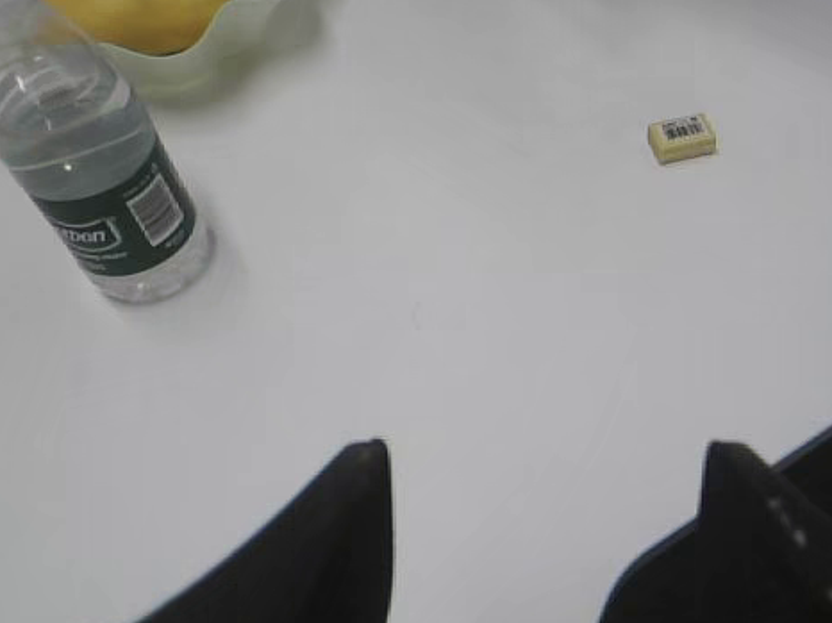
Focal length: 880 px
the loose eraser width = 24 millimeters.
the bottle observed depth = 359 millimeters.
distance camera to the mango = 503 millimeters.
the loose eraser size along longest axis = 35 millimeters.
